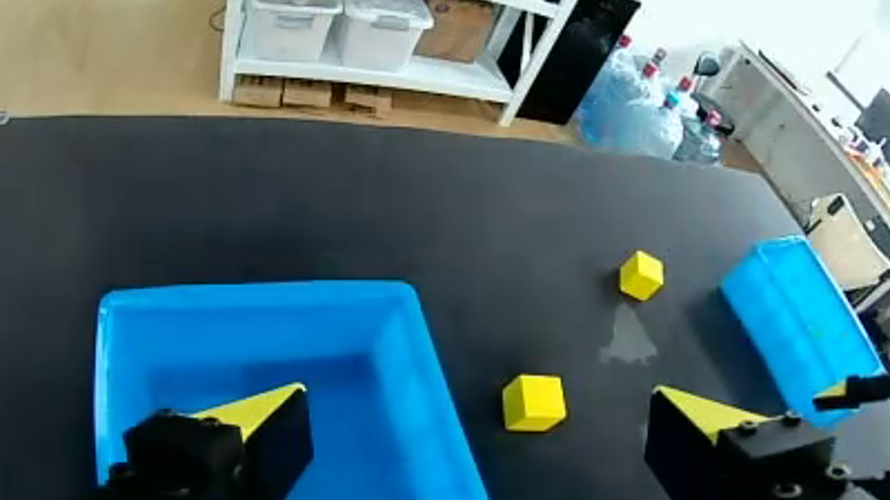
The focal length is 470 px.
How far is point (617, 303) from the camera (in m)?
0.415
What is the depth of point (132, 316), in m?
0.187
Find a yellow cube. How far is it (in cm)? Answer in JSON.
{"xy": [532, 401], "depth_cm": 28.3}
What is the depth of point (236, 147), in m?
0.355
